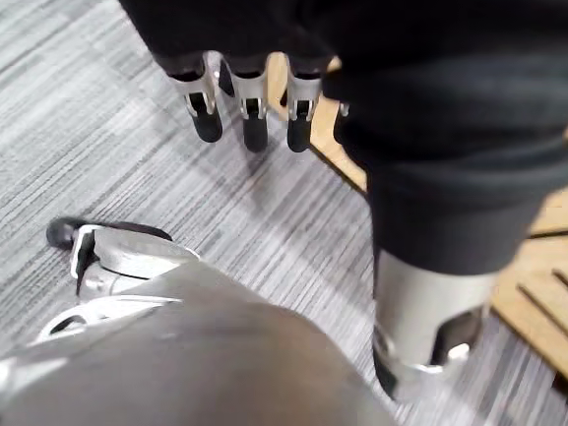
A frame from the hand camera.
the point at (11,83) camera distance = 57.3 cm
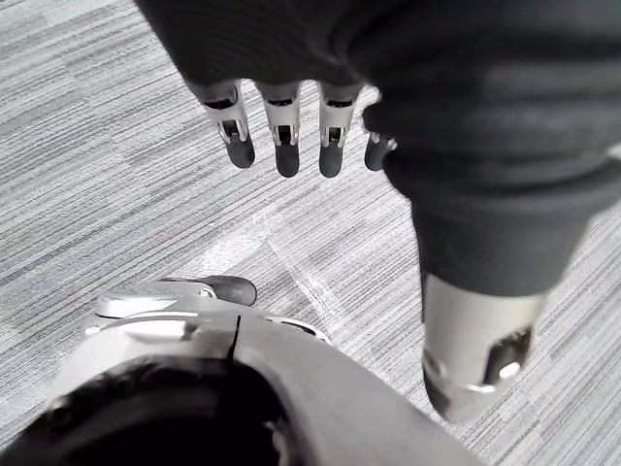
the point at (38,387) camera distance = 47.4 cm
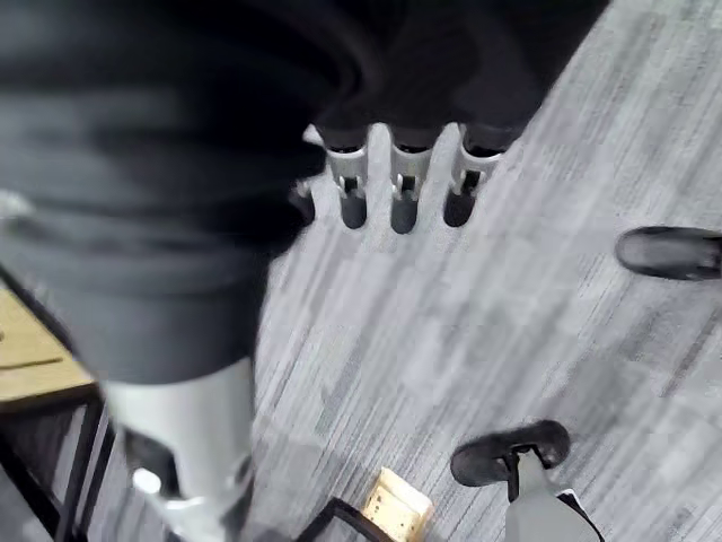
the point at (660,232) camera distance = 47.8 cm
